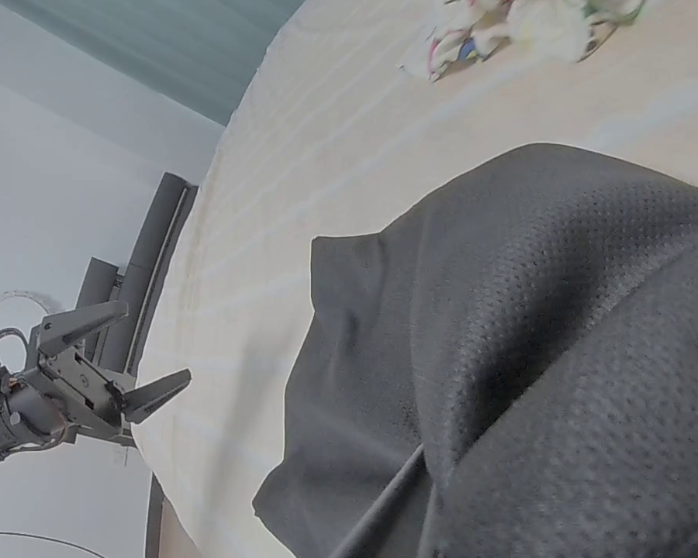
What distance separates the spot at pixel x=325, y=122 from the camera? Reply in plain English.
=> The camera is separated from the spot at pixel x=325, y=122 by 0.450 meters.
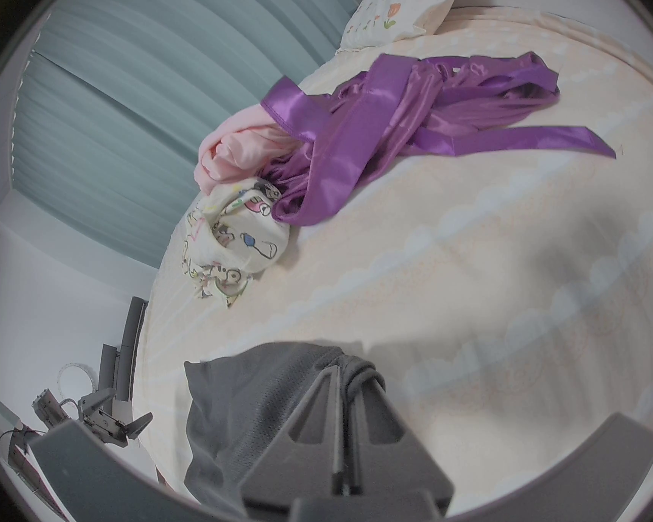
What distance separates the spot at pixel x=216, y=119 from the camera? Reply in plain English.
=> The camera is separated from the spot at pixel x=216, y=119 by 1.072 meters.
